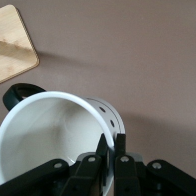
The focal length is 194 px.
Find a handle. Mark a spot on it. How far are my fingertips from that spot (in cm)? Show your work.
Where the fingertips would meet: pixel (112, 151), depth ≈ 16.4 cm
Handle: pixel (20, 94), depth ≈ 17.9 cm
Forward = object depth − fingertip depth = 17.9 − 16.4 = 1.5 cm
Right of the fingertips ≈ -8.7 cm
Down from the fingertips ≈ -4.8 cm
Distance = √(forward² + right² + down²) = √(1.5² + (-8.7)² + (-4.8)²) = 10.0 cm
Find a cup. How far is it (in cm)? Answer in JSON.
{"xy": [56, 141], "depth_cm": 20.1}
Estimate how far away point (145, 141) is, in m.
0.417
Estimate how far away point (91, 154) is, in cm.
12.5
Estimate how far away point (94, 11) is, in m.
0.455
